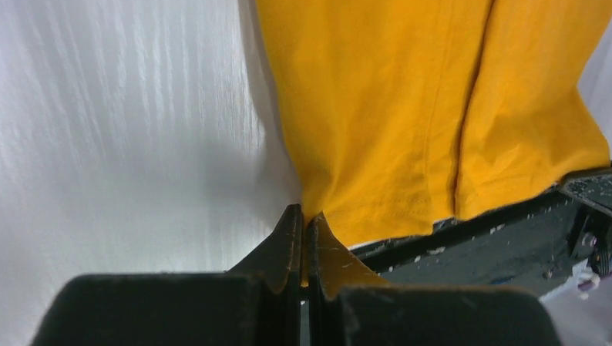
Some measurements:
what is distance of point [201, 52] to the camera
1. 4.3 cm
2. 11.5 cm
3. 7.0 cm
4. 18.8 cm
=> 2
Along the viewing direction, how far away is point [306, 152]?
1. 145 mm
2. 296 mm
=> 1
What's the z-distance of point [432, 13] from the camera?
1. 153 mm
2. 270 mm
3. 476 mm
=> 1
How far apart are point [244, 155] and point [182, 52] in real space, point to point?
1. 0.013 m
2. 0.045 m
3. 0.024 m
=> 2
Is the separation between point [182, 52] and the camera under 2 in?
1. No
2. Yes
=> 1
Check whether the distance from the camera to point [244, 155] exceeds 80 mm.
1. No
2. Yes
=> 2
